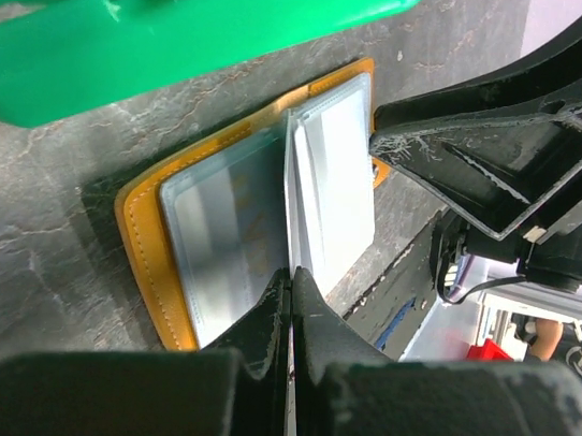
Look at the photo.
(1) Tell me if point column 83, row 102 is farther away than point column 322, row 288. Return a boolean.
Solution: False
(2) camera to point column 34, row 185 distance pls
(Unit: centimetres) Digits only.
Solution: 9.8
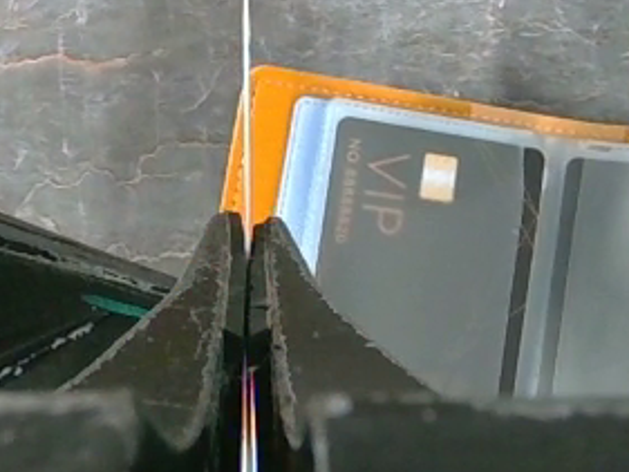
(3) Tell me if point column 296, row 45 is farther away than point column 401, row 202. Return a boolean.
Solution: True
(4) camera to point column 623, row 314 distance pls
(Unit: centimetres) Digits only.
Solution: 22.1
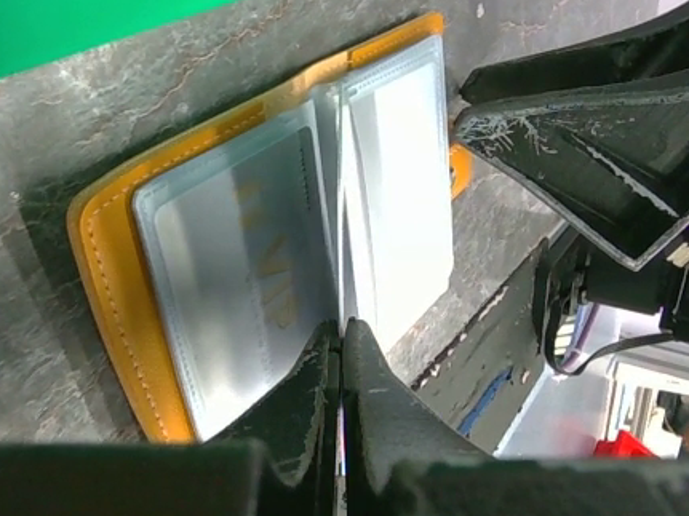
(5) Tell me if point column 440, row 168 is farther away than point column 523, row 288. Return a boolean.
Solution: False
(6) camera to point column 411, row 181 distance pls
(Unit: centimetres) Digits only.
Solution: 19.9
